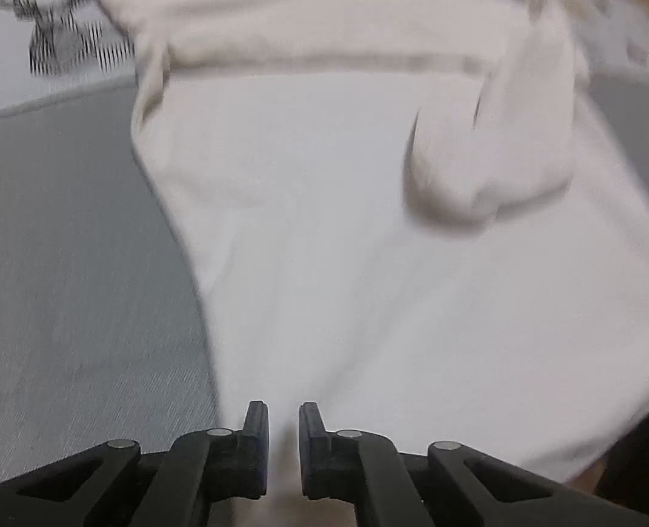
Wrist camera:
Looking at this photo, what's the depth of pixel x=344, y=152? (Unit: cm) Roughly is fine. Close to 29 centimetres.
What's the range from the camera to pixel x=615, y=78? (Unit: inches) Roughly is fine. The camera is 20 inches from pixel x=615, y=78.
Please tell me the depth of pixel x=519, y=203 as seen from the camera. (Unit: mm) Its depth is about 317 millimetres.
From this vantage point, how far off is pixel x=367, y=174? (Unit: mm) Its depth is about 290 millimetres.
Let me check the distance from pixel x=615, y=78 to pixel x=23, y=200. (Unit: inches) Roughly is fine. They're about 27 inches apart.
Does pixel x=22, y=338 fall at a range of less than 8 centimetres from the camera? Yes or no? no
